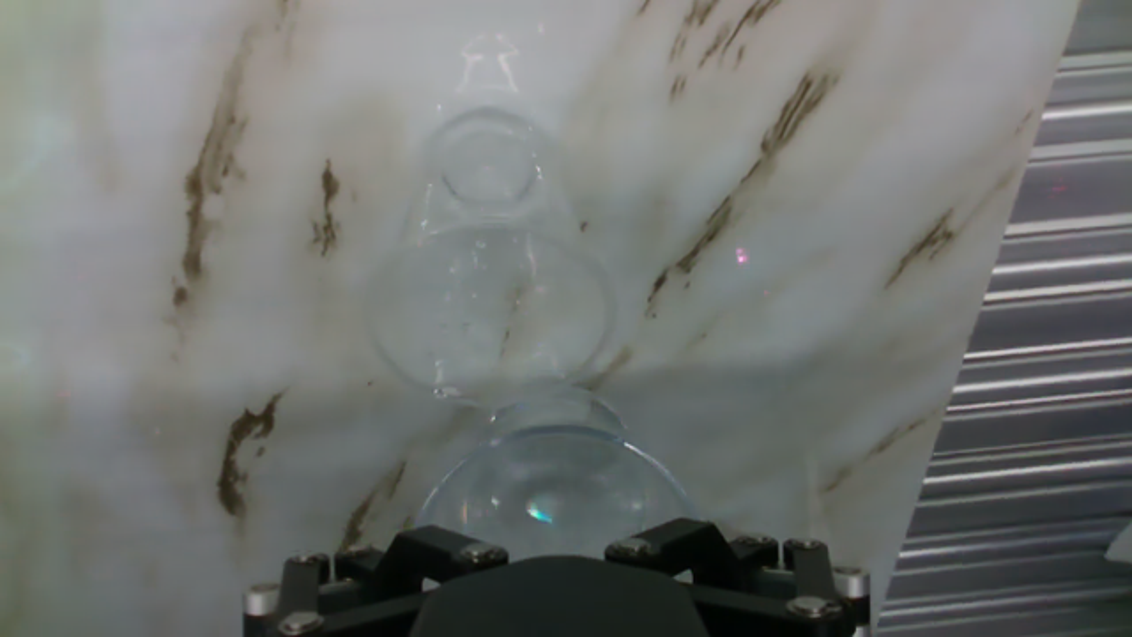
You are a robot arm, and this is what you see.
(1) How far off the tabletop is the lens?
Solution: 27.2 cm
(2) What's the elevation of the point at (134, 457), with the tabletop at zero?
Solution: 0.0 cm
